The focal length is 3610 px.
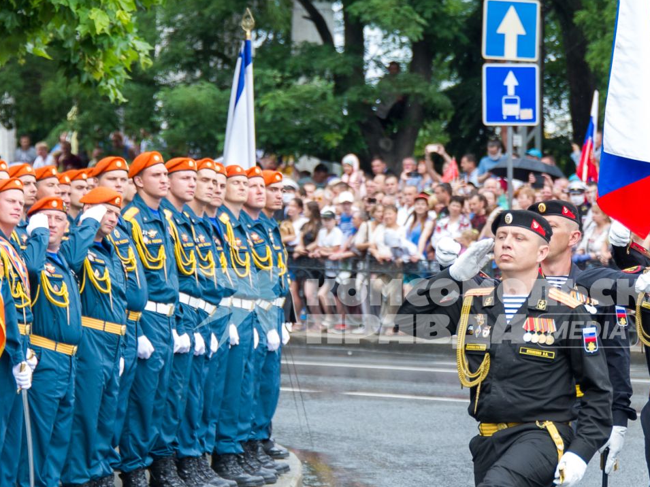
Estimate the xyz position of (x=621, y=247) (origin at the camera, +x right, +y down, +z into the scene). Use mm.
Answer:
(1502, 19, 18259)

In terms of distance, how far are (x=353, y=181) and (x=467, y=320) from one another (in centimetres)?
3446

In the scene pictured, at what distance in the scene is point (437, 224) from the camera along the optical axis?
145 feet

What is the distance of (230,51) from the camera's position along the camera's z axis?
2392 inches

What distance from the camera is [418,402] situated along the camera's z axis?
35.4m

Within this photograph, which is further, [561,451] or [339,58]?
[339,58]

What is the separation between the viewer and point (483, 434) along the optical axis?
14.9m

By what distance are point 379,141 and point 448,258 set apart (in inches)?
1837

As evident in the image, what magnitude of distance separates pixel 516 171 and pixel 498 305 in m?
35.7

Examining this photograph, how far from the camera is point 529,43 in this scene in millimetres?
38403

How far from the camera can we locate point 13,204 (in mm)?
20909

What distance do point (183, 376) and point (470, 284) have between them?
854cm

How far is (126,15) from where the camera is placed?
26.9 metres

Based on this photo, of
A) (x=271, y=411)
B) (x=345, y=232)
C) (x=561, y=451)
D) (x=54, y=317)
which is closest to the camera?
(x=561, y=451)

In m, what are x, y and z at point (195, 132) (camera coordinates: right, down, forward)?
(-2.09, -1.80, 58.59)

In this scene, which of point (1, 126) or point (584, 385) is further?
point (1, 126)

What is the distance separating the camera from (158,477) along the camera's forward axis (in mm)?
23557

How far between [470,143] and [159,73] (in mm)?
10252

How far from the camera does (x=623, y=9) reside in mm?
17455

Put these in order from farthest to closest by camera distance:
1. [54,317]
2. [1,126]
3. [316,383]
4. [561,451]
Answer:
1. [1,126]
2. [316,383]
3. [54,317]
4. [561,451]

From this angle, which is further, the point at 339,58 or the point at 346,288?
the point at 339,58

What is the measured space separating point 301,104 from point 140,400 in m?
35.3

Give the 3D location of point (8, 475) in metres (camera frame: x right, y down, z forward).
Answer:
(-1.81, 1.33, 20.69)
